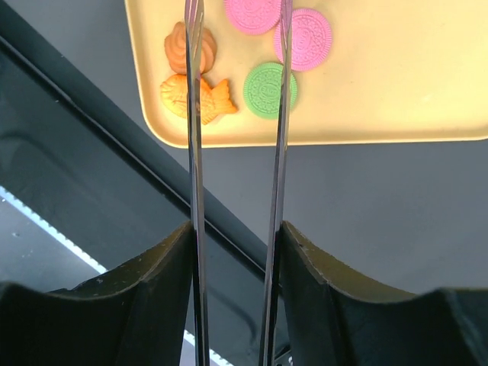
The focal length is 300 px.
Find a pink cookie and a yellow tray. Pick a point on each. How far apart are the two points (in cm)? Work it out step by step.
Pink cookie: at (253, 17), depth ~ 22.2 cm
Yellow tray: at (402, 76), depth ~ 23.6 cm
Gap in the image plane ~ 12.5 cm
Depth gap = 23.6 - 22.2 = 1.4 cm
Total distance = sqrt(gap in the image plane**2 + depth gap**2) = sqrt(12.5**2 + 1.4**2) = 12.6 cm
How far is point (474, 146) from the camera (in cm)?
25.2
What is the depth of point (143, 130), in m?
0.28
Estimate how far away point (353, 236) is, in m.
0.29
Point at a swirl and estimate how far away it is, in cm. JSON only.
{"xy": [175, 49], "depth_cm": 23.3}
